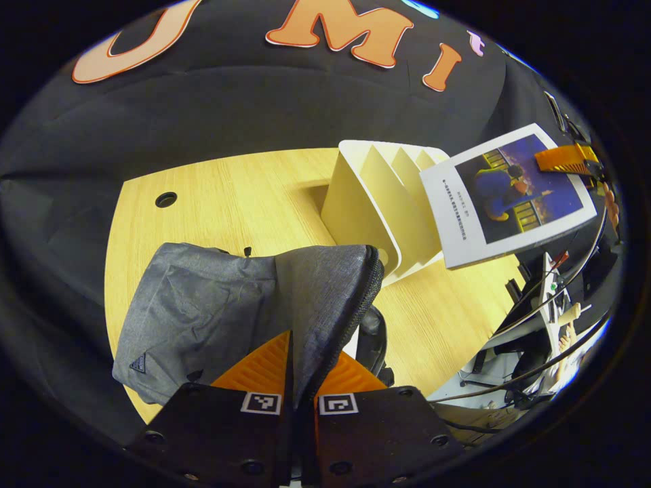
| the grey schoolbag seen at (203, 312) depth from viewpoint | 11.1 inches |
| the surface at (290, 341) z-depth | 4.7 inches |
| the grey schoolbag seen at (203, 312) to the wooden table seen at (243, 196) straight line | 12.9 inches |
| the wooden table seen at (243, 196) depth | 19.3 inches |
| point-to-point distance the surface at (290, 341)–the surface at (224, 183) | 20.4 inches |
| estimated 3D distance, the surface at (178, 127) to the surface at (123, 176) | 9.8 inches |
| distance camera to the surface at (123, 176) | 15.6 inches |
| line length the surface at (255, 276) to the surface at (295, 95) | 19.9 inches |
